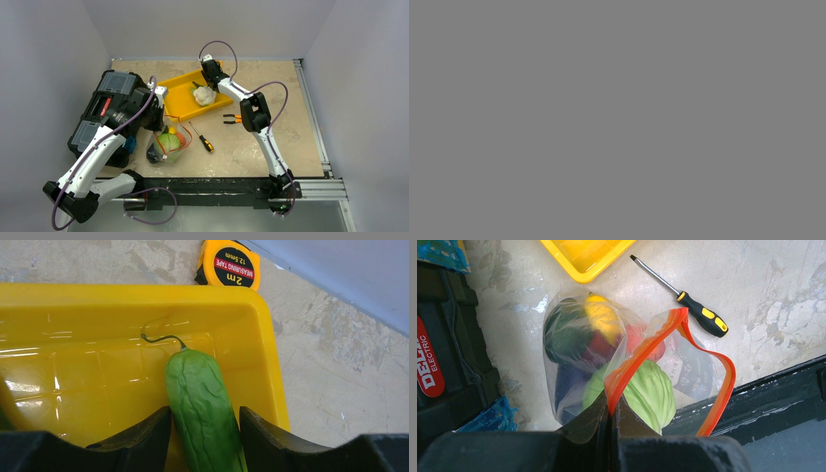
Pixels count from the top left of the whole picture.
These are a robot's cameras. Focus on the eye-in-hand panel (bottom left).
What distance is the green cucumber seen at (197, 385) from the camera at? -> approx. 125 millimeters
What distance is pixel (342, 283) from the camera at? -> approx. 264 millimeters
What distance is the yellow measuring tape seen at (227, 264) from the camera at? -> approx. 177 millimeters
What distance is pixel (257, 365) from the camera at? -> approx. 135 millimeters
